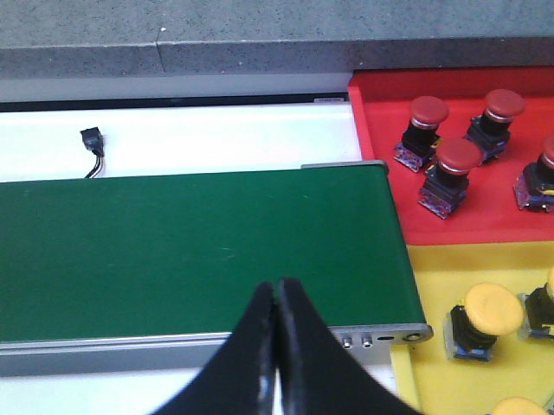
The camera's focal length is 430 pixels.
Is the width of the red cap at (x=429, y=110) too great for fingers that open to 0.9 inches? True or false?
true
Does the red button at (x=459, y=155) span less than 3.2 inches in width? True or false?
true
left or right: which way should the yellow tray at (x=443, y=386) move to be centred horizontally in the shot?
left
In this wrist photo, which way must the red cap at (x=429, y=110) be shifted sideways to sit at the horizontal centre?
left
